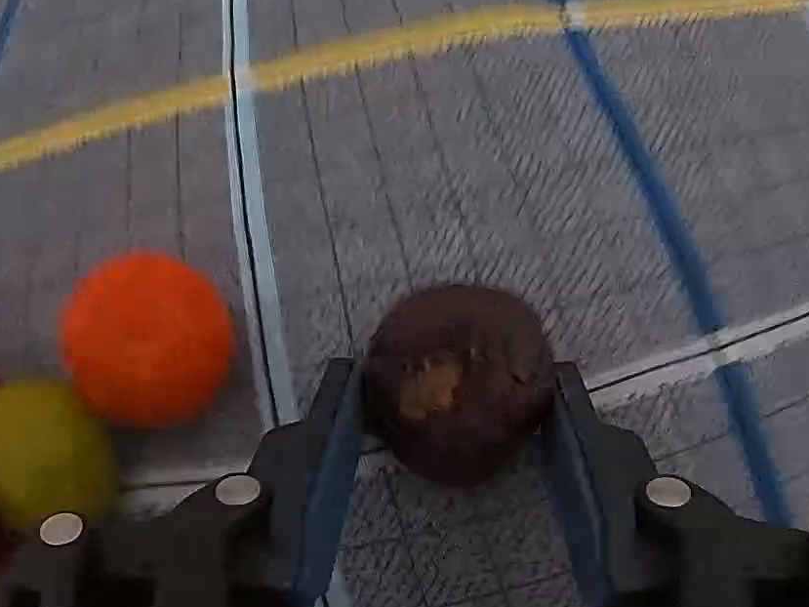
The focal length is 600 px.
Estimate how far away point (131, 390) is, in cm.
10.5
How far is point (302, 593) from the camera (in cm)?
6.3
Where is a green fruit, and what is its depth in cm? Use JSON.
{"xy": [37, 456], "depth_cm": 9.1}
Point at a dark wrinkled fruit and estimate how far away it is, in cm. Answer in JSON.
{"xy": [460, 368], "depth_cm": 10.5}
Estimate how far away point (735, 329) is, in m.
0.13
